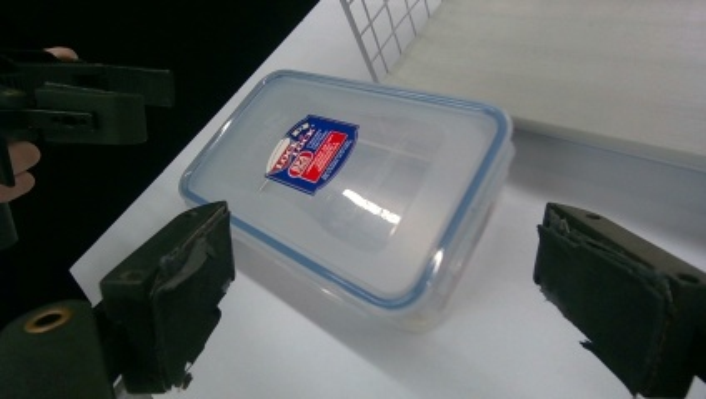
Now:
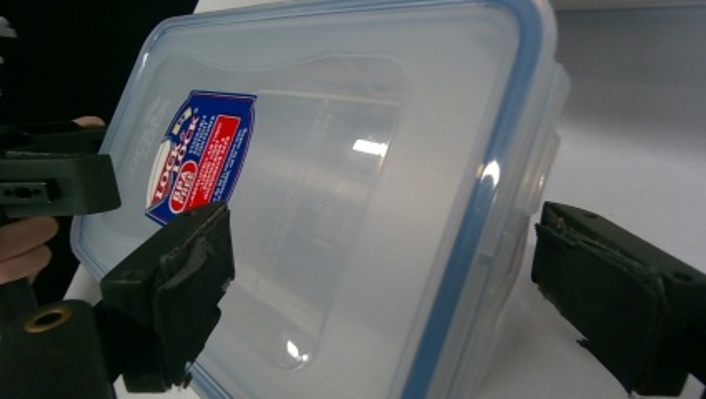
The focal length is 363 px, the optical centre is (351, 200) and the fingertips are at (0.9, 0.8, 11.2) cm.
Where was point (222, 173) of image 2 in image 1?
[333, 160]
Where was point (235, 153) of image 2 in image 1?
[343, 151]
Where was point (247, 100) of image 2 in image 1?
[352, 127]
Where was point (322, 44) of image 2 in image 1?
[401, 111]
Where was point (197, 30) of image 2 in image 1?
[309, 82]
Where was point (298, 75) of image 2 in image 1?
[386, 123]
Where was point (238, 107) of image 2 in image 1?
[346, 129]
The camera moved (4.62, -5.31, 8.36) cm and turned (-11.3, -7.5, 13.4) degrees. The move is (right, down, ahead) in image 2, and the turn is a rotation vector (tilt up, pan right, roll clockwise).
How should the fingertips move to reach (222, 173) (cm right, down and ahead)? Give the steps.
Same point in image 1: (333, 160)
Lens distortion: small
Without the rotation = (333, 160) rotated by (11.3, 7.5, -13.4) degrees = (363, 85)
Shift in x = 363 - 222 = 141 px
Pixels from centre = 363 - 351 = 12 px
Depth = (focal length * move right - pixels from centre * move ahead) / shift = (363 * 4.62 - 12 * 8.36) / 141 = (1677.06 - 100.32) / 141 = 1576.74 / 141 = 11.2 cm
Right of the camera = (x - centre x) * depth / focal length = (222 - 351) * 11.2 / 363 = -4.0 cm
Down from the camera = (y - centre y) * depth / focal length = (173 - 200) * 11.2 / 363 = -0.8 cm
Offset = (right, down, depth) - fingertips = (-4.0, -0.8, 11.2) - (0.9, 0.8, 11.2) = (-4.9, -1.6, 0.0) cm
Between the fingers? maybe
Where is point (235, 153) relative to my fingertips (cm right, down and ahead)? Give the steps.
Same point in image 1: (343, 151)
Lens distortion: small
Without the rotation = (343, 151) rotated by (11.3, 7.5, -13.4) degrees = (371, 73)
Shift in x = 371 - 235 = 136 px
Pixels from centre = 371 - 351 = 20 px
Depth = (focal length * move right - pixels from centre * move ahead) / shift = (363 * 4.62 - 20 * 8.36) / 136 = (1677.06 - 167.2) / 136 = 1509.86 / 136 = 11.1 cm
Right of the camera = (x - centre x) * depth / focal length = (235 - 351) * 11.1 / 363 = -3.5 cm
Down from the camera = (y - centre y) * depth / focal length = (153 - 200) * 11.1 / 363 = -1.4 cm
Offset = (right, down, depth) - fingertips = (-3.5, -1.4, 11.1) - (0.9, 0.8, 11.2) = (-4.4, -2.2, -0.1) cm
Between the fingers? no
